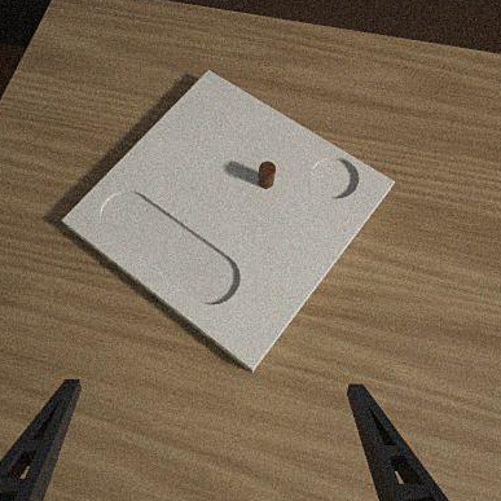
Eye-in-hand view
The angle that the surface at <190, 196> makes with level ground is 0 deg.
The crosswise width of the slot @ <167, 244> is 36 millimeters.
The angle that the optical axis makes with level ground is 67 deg.
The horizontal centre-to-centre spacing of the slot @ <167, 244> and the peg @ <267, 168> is 80 millimeters.
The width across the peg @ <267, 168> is 11 millimeters.
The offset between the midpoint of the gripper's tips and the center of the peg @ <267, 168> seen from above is 147 millimeters.
